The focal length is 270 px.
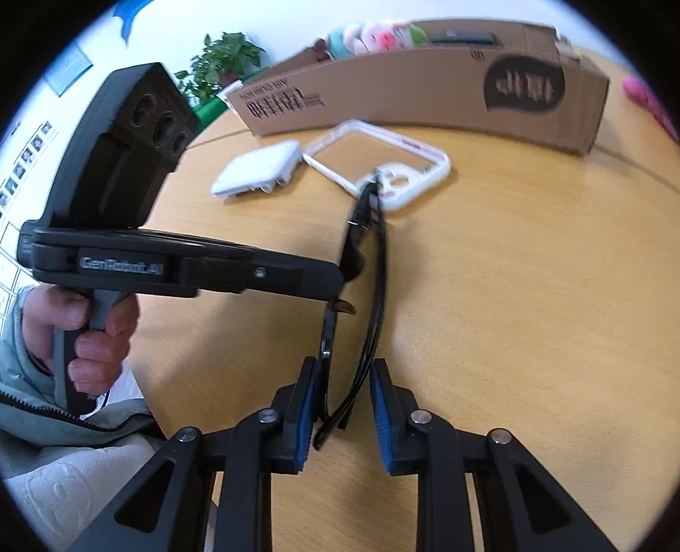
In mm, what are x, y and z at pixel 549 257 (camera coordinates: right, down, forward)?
(121, -13, 121)

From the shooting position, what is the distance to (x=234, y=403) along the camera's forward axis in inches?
5.90

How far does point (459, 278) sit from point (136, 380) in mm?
301

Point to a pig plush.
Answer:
(377,34)

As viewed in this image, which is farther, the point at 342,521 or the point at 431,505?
the point at 342,521

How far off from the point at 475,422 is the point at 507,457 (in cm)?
5.4

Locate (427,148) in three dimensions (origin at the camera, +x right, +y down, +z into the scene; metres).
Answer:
(0.069, -0.103, 0.190)

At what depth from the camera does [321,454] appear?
0.381ft

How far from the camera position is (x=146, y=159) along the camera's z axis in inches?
3.94

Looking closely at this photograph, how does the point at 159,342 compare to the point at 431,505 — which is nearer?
the point at 431,505

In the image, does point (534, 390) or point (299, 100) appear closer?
point (534, 390)

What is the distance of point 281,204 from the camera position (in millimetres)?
238

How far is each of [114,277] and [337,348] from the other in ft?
0.38

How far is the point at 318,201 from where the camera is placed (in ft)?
0.72

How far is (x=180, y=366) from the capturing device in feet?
0.61

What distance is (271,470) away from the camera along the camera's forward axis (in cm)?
6.1

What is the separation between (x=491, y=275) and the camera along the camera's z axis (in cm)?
13.1

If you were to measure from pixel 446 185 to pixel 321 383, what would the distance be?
15.5 centimetres
